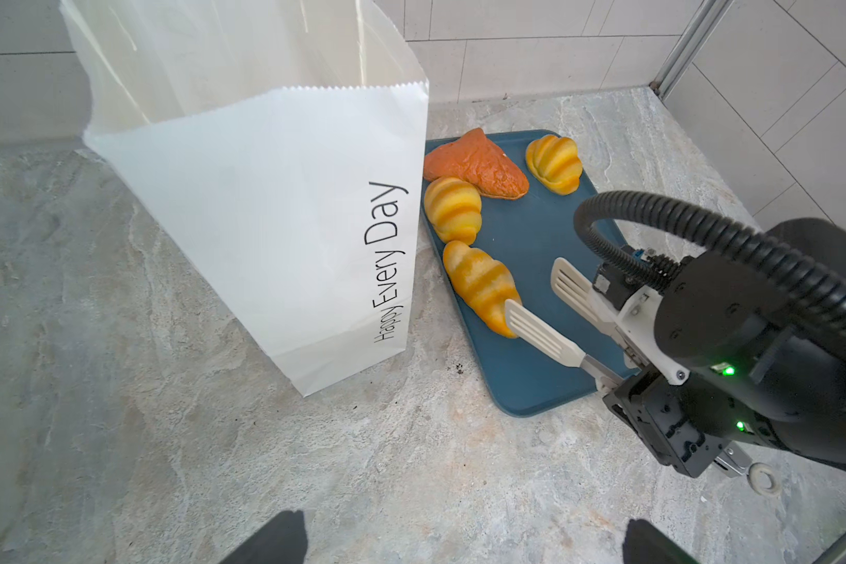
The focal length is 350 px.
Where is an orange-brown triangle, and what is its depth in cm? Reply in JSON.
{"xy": [472, 163], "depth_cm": 45.2}
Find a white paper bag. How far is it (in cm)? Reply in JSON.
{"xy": [286, 215], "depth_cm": 15.6}
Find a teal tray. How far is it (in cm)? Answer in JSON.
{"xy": [534, 375], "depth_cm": 39.6}
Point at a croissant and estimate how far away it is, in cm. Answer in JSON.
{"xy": [480, 287], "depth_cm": 38.2}
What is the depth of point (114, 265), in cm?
35.6
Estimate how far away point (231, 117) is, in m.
0.114
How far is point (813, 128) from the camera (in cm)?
55.6
